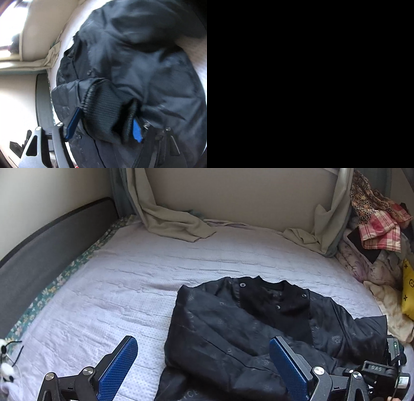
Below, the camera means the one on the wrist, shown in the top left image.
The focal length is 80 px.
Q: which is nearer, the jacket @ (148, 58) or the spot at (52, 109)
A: the jacket @ (148, 58)
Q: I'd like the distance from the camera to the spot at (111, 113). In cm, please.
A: about 9.4 centimeters
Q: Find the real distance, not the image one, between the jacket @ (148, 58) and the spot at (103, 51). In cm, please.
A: about 8.1 centimeters
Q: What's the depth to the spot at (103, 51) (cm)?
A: about 13.1 centimeters
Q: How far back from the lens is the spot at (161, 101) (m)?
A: about 0.066 meters
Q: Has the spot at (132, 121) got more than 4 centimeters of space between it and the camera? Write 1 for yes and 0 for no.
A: 1
